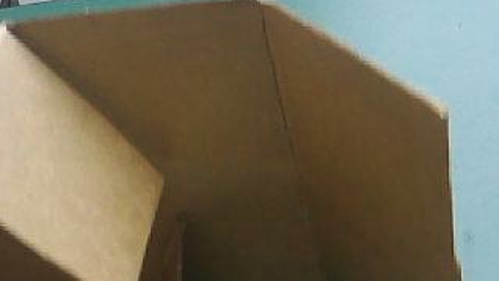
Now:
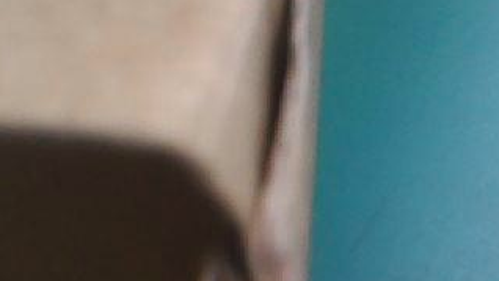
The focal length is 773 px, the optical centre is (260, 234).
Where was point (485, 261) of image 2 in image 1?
hidden
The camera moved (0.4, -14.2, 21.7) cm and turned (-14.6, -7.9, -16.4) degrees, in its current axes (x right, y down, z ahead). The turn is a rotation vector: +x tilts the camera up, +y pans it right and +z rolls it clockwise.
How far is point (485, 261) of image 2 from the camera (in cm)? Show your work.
Match in image 1: hidden, so can't triangulate
Estimated depth ~ 24.9 cm
